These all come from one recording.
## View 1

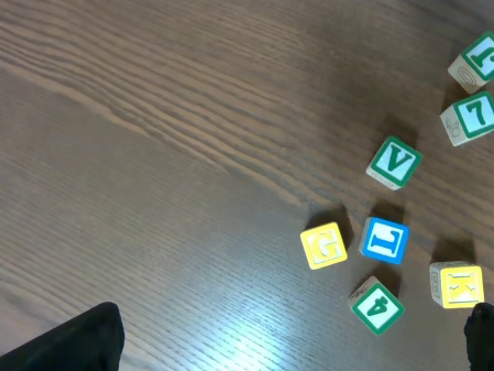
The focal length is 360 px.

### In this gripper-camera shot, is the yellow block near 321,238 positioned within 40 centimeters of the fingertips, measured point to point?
Yep.

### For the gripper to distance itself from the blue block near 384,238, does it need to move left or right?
Left.

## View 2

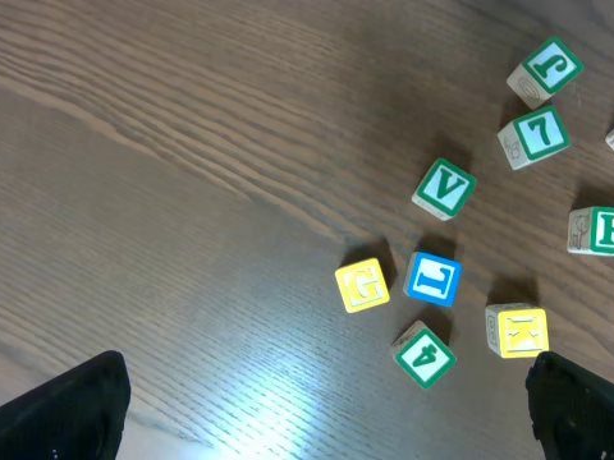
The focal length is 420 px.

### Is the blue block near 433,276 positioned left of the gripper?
Nope.

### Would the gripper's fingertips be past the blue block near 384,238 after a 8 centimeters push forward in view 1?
Nope.

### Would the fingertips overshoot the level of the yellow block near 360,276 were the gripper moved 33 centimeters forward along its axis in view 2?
Yep.

